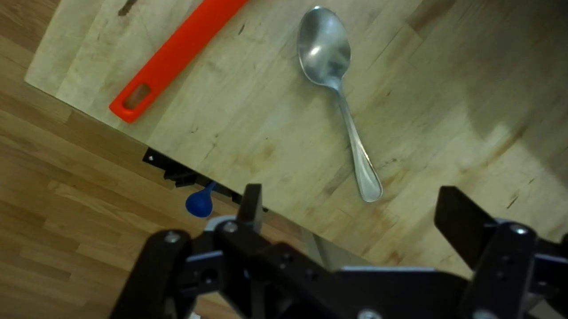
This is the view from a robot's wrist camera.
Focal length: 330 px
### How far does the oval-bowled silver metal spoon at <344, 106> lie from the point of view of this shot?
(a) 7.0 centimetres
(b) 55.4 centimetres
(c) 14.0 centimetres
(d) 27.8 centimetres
(d) 27.8 centimetres

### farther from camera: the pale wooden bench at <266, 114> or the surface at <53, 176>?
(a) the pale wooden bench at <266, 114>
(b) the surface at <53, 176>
(b) the surface at <53, 176>

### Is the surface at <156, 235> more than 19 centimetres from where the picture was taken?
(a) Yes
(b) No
(b) No

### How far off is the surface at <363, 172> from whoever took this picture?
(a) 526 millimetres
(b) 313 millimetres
(b) 313 millimetres

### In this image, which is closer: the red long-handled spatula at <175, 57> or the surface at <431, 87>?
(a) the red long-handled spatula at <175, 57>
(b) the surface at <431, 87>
(a) the red long-handled spatula at <175, 57>

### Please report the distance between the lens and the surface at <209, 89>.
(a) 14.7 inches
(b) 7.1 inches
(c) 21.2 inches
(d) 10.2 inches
(d) 10.2 inches

